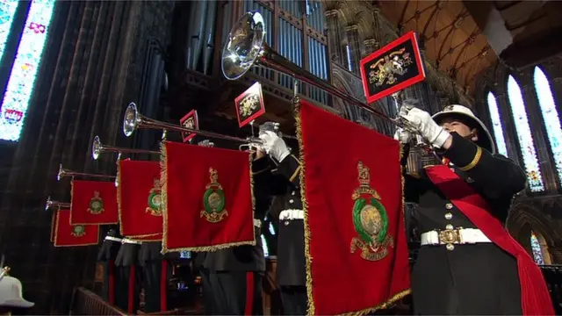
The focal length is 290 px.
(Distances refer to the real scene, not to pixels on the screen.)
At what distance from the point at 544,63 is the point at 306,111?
52.0ft

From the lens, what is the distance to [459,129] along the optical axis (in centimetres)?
155

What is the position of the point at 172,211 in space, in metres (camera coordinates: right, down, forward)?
(-0.90, 0.45, 2.40)

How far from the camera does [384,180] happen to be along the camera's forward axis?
4.76 feet

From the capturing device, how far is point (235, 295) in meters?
2.42

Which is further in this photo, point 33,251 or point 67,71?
point 67,71

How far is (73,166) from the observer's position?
518 cm

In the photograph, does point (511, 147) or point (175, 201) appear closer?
point (175, 201)

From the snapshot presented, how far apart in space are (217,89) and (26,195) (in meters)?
3.60

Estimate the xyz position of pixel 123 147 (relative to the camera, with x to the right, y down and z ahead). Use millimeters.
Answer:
(-2963, -206, 5445)

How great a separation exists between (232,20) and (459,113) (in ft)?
16.1

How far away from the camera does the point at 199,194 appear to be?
259cm

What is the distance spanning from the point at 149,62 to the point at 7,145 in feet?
9.81

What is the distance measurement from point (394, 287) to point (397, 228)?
0.28 metres

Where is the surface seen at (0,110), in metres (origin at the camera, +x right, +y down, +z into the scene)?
(-4.79, -0.82, 4.95)

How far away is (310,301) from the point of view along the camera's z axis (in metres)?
1.03

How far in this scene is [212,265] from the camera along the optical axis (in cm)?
252

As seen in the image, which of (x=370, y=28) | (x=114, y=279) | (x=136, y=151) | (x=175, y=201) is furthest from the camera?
(x=370, y=28)

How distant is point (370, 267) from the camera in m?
1.25

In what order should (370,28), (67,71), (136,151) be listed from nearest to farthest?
(136,151)
(67,71)
(370,28)

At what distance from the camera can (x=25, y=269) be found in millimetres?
4523

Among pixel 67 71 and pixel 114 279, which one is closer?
pixel 114 279

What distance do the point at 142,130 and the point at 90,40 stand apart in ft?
6.83
